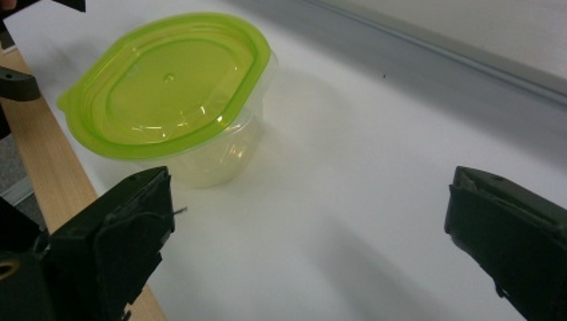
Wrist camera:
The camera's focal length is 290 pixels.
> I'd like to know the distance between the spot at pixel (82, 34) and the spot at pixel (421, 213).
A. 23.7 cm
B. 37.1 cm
B. 37.1 cm
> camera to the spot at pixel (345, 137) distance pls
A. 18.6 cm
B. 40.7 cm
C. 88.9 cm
A. 18.6 cm
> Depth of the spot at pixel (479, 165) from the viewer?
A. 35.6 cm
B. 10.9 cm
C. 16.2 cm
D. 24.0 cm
C. 16.2 cm
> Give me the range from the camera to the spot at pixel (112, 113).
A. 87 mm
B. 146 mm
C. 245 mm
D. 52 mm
B. 146 mm
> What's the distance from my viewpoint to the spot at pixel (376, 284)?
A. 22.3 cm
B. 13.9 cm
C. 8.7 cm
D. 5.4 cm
B. 13.9 cm
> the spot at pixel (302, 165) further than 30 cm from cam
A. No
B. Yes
A. No
